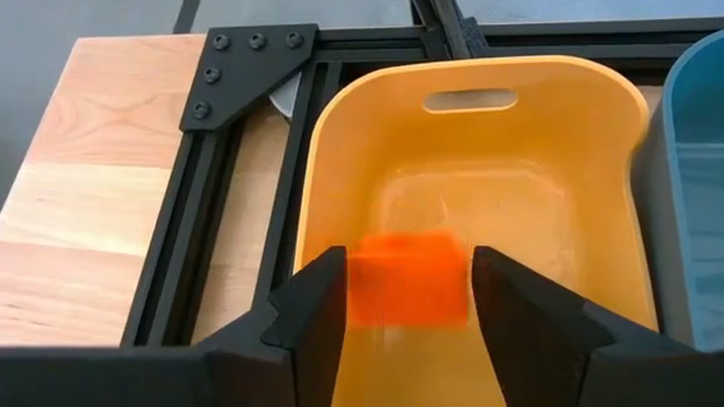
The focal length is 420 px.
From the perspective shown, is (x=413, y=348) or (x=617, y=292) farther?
(x=413, y=348)

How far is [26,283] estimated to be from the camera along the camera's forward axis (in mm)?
201

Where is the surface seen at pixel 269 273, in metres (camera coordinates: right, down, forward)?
(-0.038, 0.028, 0.169)

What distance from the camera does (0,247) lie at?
0.212 metres

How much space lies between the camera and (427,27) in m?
0.193

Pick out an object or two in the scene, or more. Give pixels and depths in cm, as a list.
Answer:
- yellow tub (339, 182): 15.9 cm
- blurred orange-red block (404, 280): 11.6 cm

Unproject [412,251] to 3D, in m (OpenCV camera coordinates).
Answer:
(0.014, 0.014, 0.118)

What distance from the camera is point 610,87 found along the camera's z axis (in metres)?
0.134

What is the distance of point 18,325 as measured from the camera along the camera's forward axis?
19.4cm

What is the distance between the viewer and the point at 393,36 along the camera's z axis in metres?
0.201

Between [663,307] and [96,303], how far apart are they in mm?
222

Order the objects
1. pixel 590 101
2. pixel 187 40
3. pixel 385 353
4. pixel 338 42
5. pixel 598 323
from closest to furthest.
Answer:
pixel 598 323, pixel 590 101, pixel 385 353, pixel 338 42, pixel 187 40

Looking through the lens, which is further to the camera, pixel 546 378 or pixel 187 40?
pixel 187 40

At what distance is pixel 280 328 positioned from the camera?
65mm

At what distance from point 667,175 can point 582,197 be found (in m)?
0.039

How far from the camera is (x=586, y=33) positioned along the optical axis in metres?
0.179

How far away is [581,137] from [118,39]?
259 millimetres

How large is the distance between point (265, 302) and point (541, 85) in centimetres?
12.4
